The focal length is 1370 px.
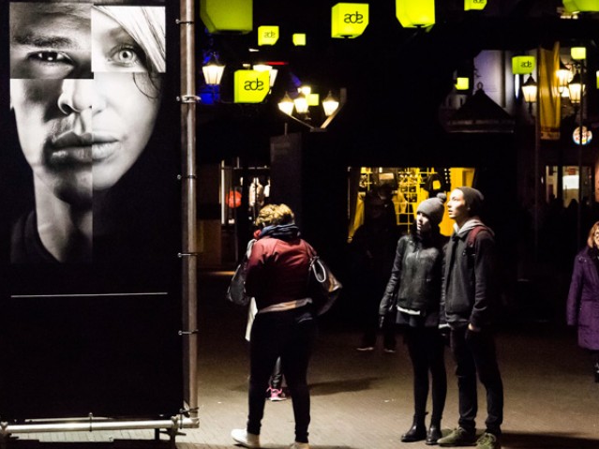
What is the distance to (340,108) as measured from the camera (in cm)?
1843

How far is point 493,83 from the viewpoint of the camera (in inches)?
2216

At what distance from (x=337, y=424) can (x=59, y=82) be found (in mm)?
3708

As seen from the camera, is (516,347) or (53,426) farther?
(516,347)

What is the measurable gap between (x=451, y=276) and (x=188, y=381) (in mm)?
2033

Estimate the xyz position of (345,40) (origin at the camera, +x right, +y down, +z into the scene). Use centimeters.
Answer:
(78, -313, 2333)

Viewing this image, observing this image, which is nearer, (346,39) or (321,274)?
(321,274)

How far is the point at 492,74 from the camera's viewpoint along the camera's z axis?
185ft

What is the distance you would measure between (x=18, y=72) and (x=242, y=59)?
1697cm

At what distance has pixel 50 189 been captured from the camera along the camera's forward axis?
8.41m

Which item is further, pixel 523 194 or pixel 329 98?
pixel 523 194

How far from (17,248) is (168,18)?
1.72m

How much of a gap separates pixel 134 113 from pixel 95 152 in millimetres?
346

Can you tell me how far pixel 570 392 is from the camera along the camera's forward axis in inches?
487

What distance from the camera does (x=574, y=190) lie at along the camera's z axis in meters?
51.3

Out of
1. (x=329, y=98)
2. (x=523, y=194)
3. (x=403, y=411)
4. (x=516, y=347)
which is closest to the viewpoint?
(x=403, y=411)

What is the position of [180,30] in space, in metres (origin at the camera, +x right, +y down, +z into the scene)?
(-0.75, -1.22, 8.56)

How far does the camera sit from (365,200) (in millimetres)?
16559

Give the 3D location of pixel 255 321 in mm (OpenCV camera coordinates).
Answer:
(-298, 651, 9256)

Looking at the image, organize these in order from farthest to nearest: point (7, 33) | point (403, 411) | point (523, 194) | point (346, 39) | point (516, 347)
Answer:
point (523, 194), point (346, 39), point (516, 347), point (403, 411), point (7, 33)

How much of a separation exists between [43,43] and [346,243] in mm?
9818

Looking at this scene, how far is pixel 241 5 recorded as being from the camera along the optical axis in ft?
71.6

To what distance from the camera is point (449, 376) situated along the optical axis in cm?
1339
